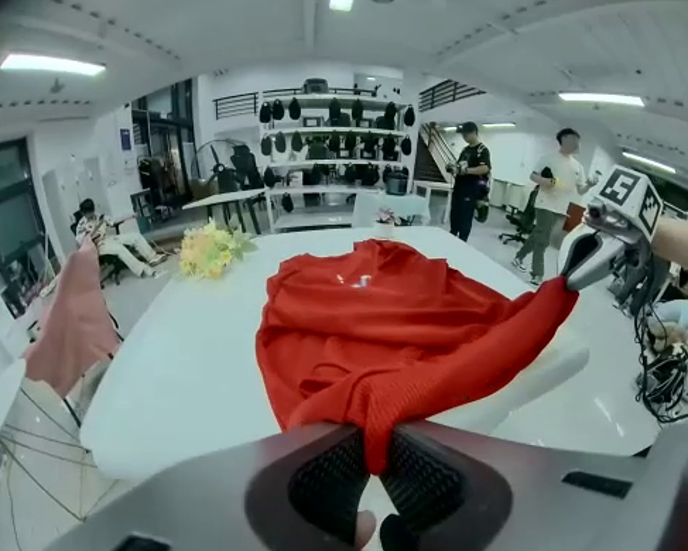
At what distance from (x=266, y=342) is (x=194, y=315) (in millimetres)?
176

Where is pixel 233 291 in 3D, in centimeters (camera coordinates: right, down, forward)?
(-21.0, 2.6, 39.1)

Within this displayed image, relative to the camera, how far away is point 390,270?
1.310 ft

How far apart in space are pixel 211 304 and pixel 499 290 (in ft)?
1.835

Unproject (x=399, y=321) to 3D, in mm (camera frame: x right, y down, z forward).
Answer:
(70, 58, 262)

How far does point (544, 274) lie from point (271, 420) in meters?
3.442

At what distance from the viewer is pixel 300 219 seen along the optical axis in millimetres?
3245

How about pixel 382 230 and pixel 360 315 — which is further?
pixel 382 230

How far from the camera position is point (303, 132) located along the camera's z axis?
2578 millimetres

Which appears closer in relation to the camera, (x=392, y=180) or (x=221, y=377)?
(x=221, y=377)

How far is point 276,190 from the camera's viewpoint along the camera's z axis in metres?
2.881

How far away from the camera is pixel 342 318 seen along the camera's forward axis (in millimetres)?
267

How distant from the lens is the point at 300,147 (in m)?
2.643

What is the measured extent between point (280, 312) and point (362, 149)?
3140 millimetres

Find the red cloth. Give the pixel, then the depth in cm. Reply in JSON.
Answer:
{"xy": [393, 349], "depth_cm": 23.3}

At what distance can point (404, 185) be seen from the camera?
234.4 centimetres

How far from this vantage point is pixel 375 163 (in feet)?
9.368

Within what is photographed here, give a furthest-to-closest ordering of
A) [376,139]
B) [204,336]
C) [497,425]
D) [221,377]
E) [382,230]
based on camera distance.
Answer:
[376,139] → [382,230] → [204,336] → [221,377] → [497,425]
